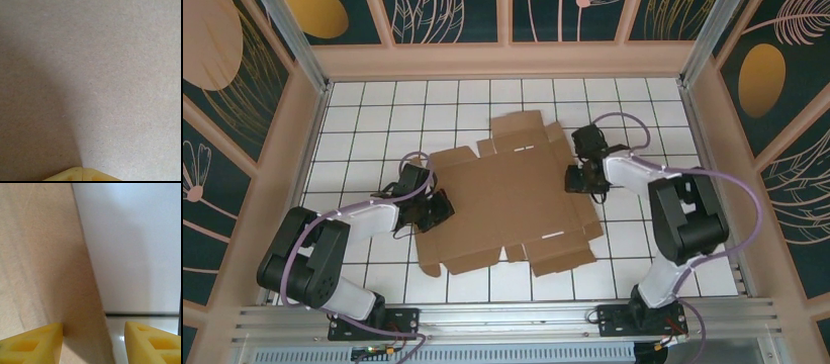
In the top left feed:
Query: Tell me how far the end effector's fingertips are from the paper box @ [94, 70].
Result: It's 0.05 m.
